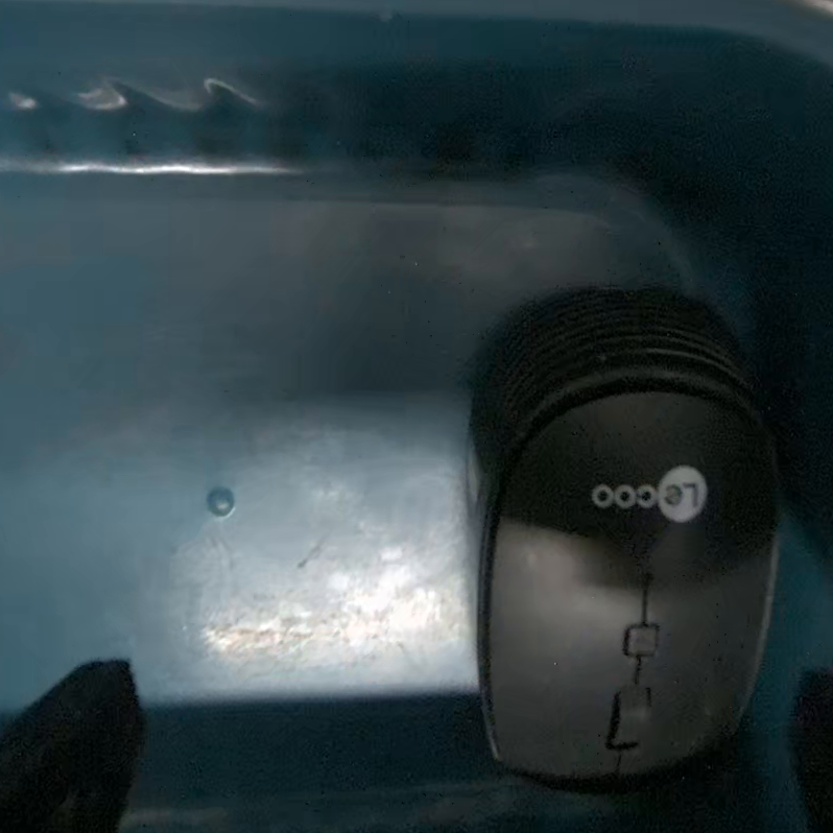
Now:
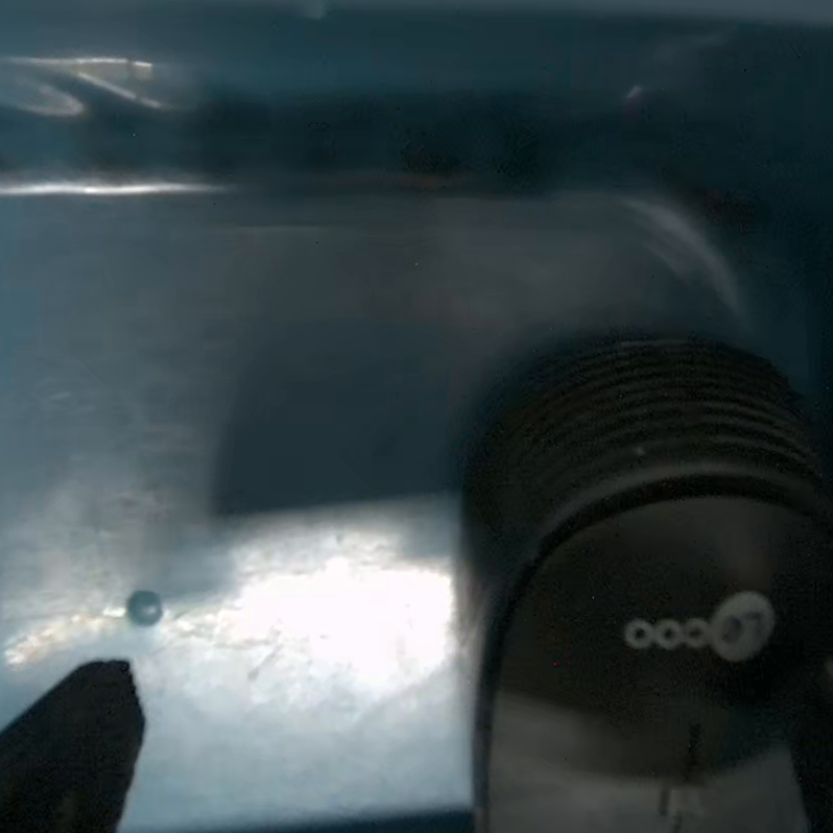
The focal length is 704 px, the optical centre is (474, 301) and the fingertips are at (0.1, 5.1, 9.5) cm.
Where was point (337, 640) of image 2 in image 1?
[370, 535]
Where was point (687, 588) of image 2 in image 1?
[639, 461]
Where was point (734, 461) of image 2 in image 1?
[678, 368]
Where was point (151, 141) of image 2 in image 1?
[245, 132]
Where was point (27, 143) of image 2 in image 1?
[153, 133]
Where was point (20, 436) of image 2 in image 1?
[133, 361]
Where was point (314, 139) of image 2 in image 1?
[365, 132]
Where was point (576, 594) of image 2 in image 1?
[555, 464]
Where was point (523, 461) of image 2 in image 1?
[515, 373]
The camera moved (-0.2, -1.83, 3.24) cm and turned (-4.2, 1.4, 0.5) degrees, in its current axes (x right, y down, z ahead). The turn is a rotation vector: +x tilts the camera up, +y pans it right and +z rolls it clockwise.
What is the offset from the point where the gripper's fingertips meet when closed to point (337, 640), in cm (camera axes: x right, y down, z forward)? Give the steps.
In image 1: (370, 535)
Lens distortion: small
Without the rotation = (370, 535) rotated by (4.2, -1.4, -0.5) degrees = (357, 481)
Parallax in y = 481 - 640 = -159 px
Pixels from centre = 481 - 301 = 180 px
Depth = (focal length * move down - pixels from centre * move ahead) / parallax = (704 * (-1.83) - 180 * 3.24) / (-159) = (-1288.32 - 583.2) / (-159) = -1871.52 / (-159) = 11.8 cm
Right of the camera: about -2.3 cm
Down from the camera: about 5.3 cm
Offset = (right, down, depth) - fingertips = (-2.3, 5.3, 11.8) - (0.1, 5.1, 9.5) = (-2.4, 0.2, 2.3) cm
Between the fingers? no
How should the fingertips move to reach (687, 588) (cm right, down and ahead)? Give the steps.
In image 1: (639, 461)
Lens distortion: small
Without the rotation = (639, 461) rotated by (4.2, -1.4, -0.5) degrees = (620, 405)
Parallax in y = 405 - 588 = -183 px
Pixels from centre = 405 - 301 = 104 px
Depth = (focal length * move down - pixels from centre * move ahead) / parallax = (704 * (-1.83) - 104 * 3.24) / (-183) = (-1288.32 - 336.96) / (-183) = -1625.28 / (-183) = 8.9 cm
Right of the camera: about 2.7 cm
Down from the camera: about 3.4 cm
Offset = (right, down, depth) - fingertips = (2.7, 3.4, 8.9) - (0.1, 5.1, 9.5) = (2.6, -1.7, -0.6) cm
Between the fingers? maybe
